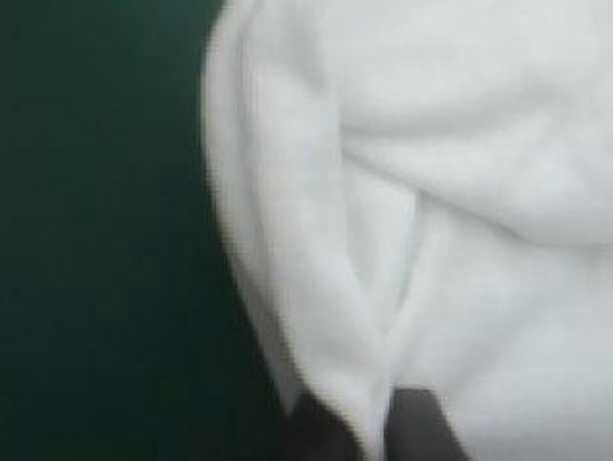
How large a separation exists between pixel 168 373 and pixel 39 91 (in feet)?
0.125

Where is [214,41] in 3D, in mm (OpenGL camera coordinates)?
(-11, 24, -119)

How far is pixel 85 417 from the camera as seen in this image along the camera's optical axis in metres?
0.120

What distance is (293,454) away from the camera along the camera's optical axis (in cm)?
9.8

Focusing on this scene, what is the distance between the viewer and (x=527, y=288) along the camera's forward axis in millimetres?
124

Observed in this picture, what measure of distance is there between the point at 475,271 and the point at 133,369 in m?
0.045

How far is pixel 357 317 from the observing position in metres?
0.119

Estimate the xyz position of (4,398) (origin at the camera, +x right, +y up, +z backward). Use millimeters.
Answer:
(-37, -20, -120)

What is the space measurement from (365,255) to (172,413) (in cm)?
3.1

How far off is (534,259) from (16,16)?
0.072 meters

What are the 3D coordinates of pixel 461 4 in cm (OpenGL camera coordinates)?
(2.0, 3.0, -12.4)

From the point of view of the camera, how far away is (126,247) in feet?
0.392

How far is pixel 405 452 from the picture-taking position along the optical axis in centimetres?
9.8

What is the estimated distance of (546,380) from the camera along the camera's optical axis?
121 millimetres

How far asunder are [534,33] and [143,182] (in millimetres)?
54

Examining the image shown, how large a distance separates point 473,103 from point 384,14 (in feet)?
0.053

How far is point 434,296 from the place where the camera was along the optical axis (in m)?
0.123

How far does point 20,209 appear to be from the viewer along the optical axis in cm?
11.9
